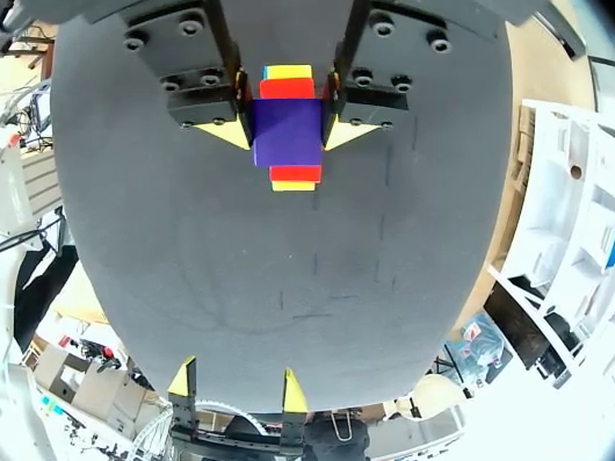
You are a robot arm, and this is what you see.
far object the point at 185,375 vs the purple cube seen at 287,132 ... the point at 185,375
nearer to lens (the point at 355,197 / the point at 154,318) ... the point at 355,197
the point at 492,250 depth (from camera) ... 1326 millimetres
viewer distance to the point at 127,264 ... 286 millimetres
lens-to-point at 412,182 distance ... 277 millimetres
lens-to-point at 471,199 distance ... 293 millimetres
